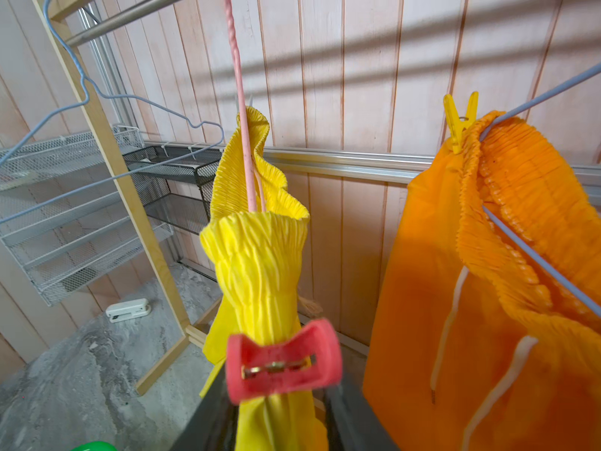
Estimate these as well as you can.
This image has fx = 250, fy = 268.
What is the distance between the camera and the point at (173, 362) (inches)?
It's roughly 21.7 inches from the lens.
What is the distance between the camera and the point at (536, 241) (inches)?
It's roughly 7.2 inches from the lens.
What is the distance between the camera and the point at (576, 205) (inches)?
It's roughly 6.7 inches from the lens.
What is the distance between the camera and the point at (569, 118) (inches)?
It's roughly 10.9 inches from the lens.
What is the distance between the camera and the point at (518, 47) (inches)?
It's roughly 10.8 inches from the lens.
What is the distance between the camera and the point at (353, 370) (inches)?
It's roughly 20.3 inches from the lens.
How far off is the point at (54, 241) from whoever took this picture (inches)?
Estimated at 21.4 inches.
